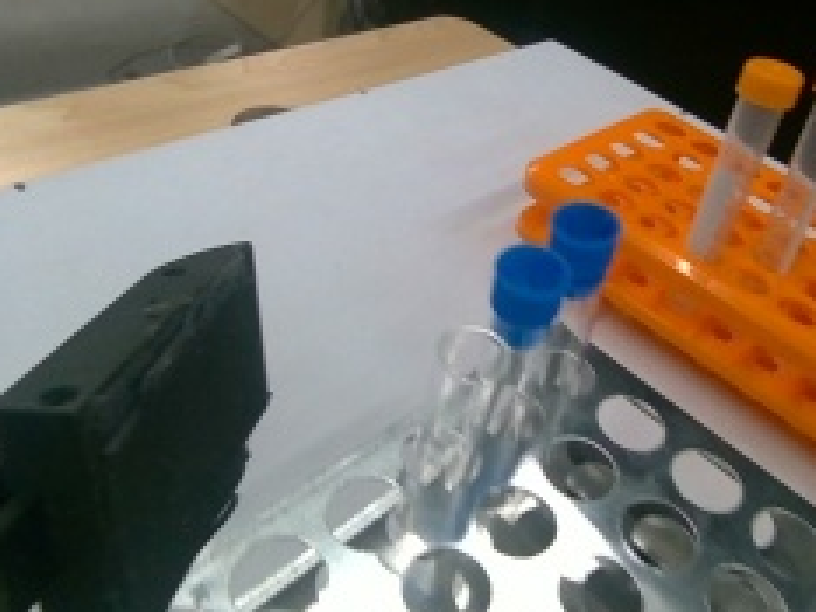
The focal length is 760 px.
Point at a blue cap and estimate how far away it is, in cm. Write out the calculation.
Position in the image: (586, 225)
Edges: (584, 204), (584, 292)
Size in the image = 292 − 204 = 88 px
Physical size ≈ 2.0 cm
Depth = focal length × physical size ÷ size in the image = 760 × 2.0 ÷ 88 = 17.3 cm
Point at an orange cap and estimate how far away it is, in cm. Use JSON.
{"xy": [772, 82], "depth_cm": 26.6}
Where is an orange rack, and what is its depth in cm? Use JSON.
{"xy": [793, 333], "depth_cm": 28.9}
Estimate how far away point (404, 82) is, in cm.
49.0
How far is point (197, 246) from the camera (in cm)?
32.7
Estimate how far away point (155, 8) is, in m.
2.022
